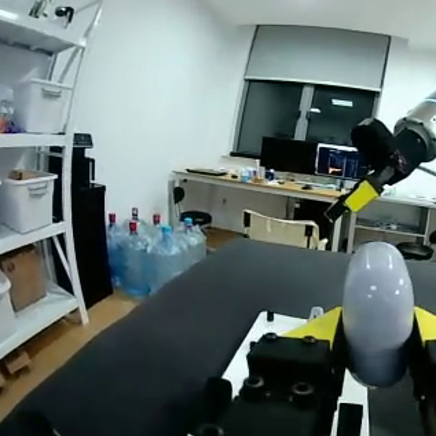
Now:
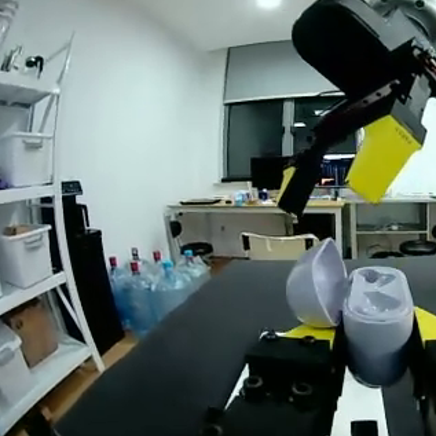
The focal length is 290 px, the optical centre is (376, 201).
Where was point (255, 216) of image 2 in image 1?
[258, 194]
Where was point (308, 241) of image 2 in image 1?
[308, 228]
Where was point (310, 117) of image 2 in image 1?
[326, 105]
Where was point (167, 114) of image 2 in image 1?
[187, 81]
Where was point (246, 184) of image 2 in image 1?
[255, 162]
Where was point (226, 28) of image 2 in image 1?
[258, 5]
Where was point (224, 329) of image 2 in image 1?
[225, 304]
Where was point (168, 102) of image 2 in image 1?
[190, 69]
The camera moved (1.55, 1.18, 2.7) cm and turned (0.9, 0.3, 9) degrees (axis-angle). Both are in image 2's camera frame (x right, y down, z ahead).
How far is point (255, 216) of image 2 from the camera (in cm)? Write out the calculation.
Match in image 1: (258, 194)
Lens distortion: too large to triangulate
Depth by eye ≈ 266.1 cm
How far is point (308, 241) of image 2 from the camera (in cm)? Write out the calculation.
Match in image 1: (308, 228)
Lens distortion: small
Corrected for the turn = (308, 228) rotated by (-0.9, -0.3, -9) degrees = (312, 243)
Disparity in x = 312 − 308 = 4 px, too small to triangulate
Depth by eye ≈ 147.3 cm
